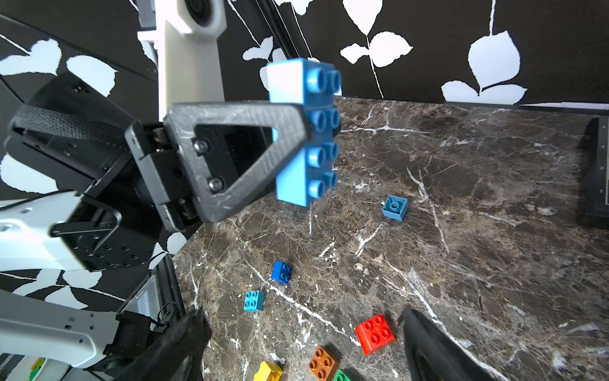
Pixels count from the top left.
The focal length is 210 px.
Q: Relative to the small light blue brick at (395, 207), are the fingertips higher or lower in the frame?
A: The fingertips are lower in the frame.
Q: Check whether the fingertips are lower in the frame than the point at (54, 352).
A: No.
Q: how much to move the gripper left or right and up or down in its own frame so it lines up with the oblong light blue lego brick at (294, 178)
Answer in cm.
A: Go 0.5 centimeters left and 4.6 centimeters up.
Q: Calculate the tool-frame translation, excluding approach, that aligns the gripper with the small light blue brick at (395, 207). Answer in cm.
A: The gripper should go 16.1 centimeters right and 9.5 centimeters down.
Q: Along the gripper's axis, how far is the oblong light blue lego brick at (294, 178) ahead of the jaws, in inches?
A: 1.6 inches in the pointing direction.
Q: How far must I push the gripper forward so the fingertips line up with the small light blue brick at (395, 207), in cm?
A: I'd say 26.5 centimeters.
